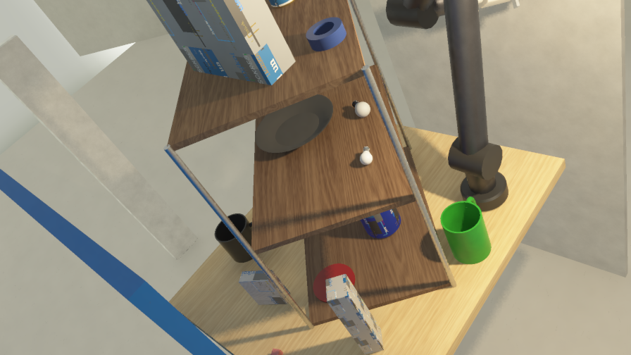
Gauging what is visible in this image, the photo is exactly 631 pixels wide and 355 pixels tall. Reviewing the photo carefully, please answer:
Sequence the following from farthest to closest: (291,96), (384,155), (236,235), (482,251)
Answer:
(482,251)
(384,155)
(236,235)
(291,96)

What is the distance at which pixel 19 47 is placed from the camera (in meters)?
1.96

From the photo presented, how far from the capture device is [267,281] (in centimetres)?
105.4

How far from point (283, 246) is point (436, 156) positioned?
42.2 centimetres

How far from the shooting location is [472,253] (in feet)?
3.20

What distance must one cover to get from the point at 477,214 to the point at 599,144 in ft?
2.04

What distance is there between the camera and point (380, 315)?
1.00m

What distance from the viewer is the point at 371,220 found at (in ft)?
3.52

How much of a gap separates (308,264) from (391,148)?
36.7 cm

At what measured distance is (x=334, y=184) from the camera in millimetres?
913

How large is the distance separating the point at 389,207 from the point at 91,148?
1.79 metres

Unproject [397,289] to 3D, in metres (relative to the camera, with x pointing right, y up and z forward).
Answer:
(0.160, -0.218, 1.015)

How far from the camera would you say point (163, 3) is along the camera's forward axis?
2.454 feet

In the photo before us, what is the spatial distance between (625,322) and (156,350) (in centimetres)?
185.8

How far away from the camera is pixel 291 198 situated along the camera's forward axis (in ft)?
3.06

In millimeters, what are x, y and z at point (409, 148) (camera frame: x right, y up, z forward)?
(233, 72, 1285)

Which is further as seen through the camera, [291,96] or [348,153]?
[348,153]

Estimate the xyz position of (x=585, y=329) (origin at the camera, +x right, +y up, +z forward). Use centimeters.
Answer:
(86.8, -48.8, 166.9)

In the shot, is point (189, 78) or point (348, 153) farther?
point (348, 153)

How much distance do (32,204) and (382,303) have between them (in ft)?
2.13

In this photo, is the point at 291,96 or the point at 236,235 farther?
the point at 236,235

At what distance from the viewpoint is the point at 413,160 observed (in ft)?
4.08

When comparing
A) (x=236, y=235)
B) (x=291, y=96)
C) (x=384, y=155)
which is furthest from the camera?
(x=384, y=155)
